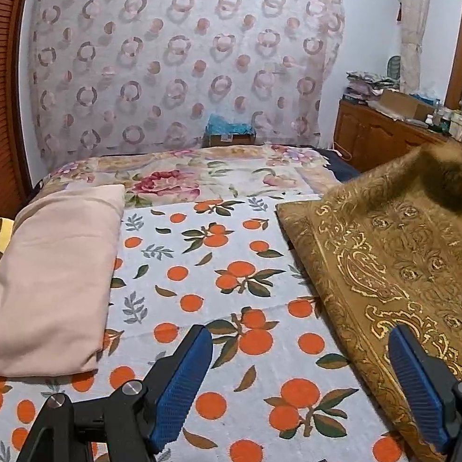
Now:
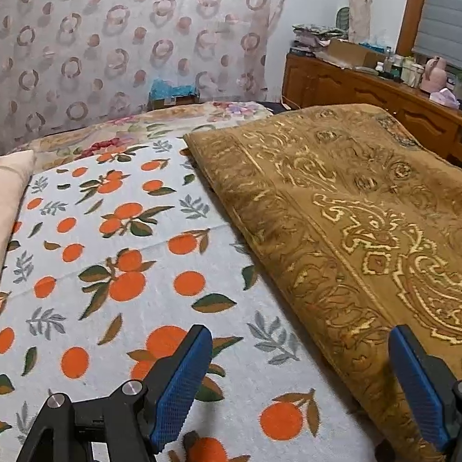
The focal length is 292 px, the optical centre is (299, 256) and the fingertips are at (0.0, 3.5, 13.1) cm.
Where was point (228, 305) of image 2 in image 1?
[345, 363]
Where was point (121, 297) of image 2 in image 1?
[252, 351]
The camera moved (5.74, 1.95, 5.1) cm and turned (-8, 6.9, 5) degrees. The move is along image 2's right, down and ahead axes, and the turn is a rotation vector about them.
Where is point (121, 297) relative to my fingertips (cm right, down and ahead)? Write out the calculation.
In image 1: (252, 351)
Lens distortion: too large to triangulate
Depth by eye: about 15.9 cm
Right of the camera: about -11.3 cm
Down from the camera: about 2.6 cm
From the fingertips = (right, down, depth) - fingertips = (-11.3, 2.6, 15.9) - (0.0, 3.5, 13.1) = (-11.3, -0.9, 2.8) cm
Would closing now pinch that exact spot? no
